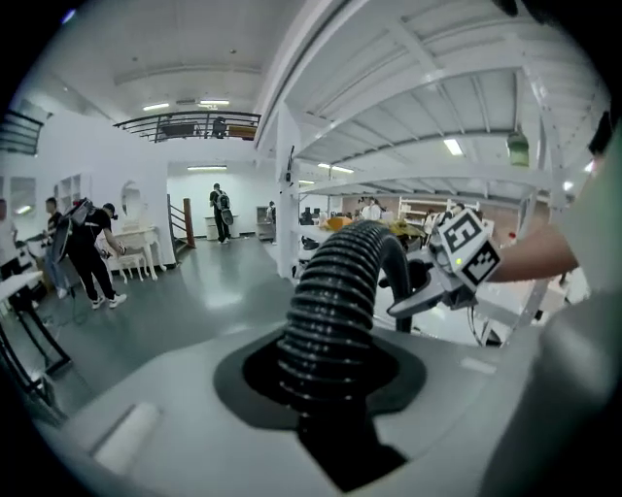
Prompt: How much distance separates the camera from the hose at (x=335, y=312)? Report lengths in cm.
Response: 6.9

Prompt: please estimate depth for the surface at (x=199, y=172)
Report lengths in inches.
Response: 142.4

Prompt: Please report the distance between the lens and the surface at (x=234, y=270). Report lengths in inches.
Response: 86.4

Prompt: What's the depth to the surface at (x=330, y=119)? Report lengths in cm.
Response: 217.4

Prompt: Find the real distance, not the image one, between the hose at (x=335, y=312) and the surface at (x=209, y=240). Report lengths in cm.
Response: 523.3

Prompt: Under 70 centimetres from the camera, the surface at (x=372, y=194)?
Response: No

